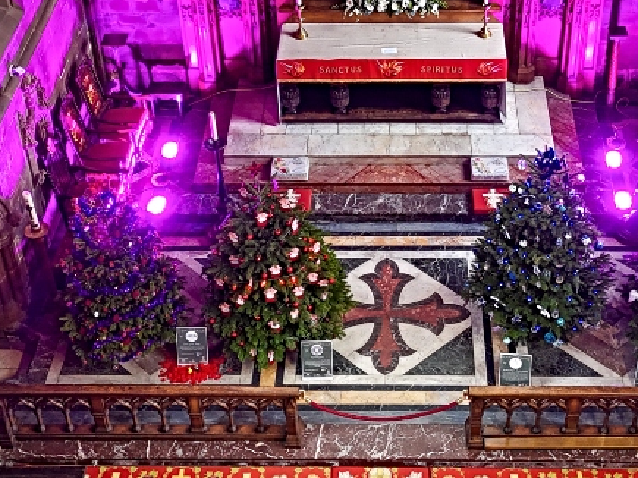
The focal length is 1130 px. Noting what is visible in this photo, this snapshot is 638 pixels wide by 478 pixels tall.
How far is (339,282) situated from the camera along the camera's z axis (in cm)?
1331

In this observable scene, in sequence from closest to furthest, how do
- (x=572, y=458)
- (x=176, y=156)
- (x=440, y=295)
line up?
(x=572, y=458) < (x=440, y=295) < (x=176, y=156)

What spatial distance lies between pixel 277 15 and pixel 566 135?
4730 mm

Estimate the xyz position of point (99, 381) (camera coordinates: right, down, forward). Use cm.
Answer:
(-257, 167, 1340)

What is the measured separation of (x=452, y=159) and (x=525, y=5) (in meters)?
2.74

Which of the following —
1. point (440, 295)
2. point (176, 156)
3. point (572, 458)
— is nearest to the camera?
point (572, 458)

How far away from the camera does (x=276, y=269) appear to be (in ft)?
40.6

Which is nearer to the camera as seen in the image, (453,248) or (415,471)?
(415,471)

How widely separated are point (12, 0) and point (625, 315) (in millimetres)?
8605

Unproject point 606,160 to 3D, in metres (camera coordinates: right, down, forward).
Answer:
(4.05, -1.11, 15.81)

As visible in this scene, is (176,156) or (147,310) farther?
(176,156)

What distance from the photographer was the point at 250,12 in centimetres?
1751

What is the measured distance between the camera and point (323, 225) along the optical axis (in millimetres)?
15794

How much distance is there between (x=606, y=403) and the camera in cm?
1187

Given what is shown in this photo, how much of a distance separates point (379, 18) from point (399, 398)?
644 centimetres

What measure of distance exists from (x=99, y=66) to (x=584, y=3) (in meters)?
7.62

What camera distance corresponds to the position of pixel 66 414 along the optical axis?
1238cm

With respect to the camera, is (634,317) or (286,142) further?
(286,142)

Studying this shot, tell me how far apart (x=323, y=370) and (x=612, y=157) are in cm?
545

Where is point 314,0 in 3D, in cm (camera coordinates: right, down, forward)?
(-7, -362, 1720)

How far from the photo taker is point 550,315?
1280 cm

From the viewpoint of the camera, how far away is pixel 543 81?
705 inches

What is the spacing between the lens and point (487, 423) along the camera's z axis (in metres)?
12.6
